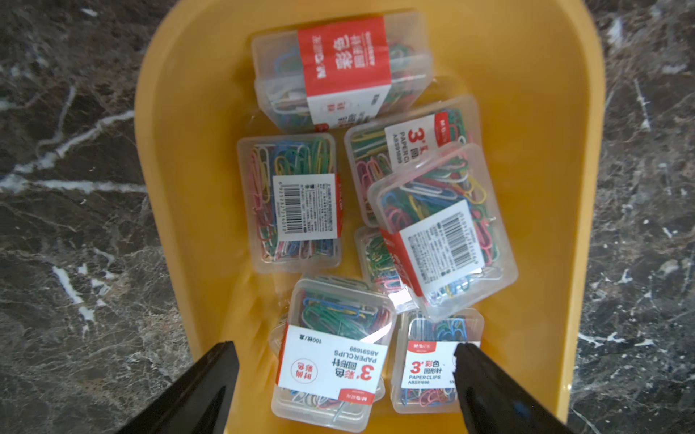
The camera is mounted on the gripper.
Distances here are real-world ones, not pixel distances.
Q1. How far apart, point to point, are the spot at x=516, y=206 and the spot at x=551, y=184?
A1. 20 millimeters.

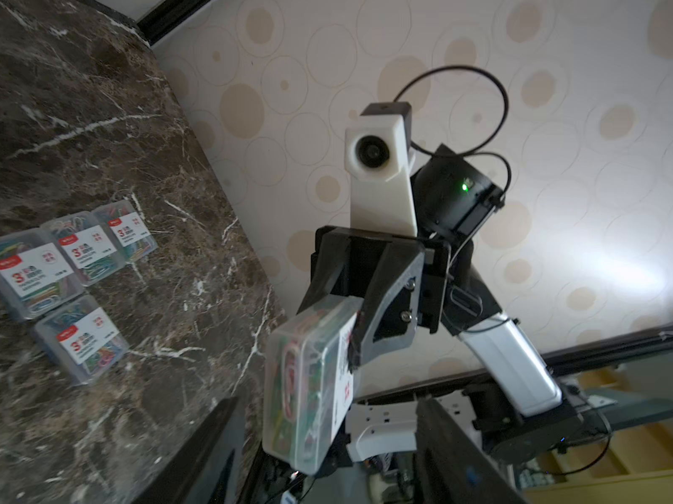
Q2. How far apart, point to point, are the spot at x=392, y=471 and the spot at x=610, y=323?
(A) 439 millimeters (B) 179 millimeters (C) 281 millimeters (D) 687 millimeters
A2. (D)

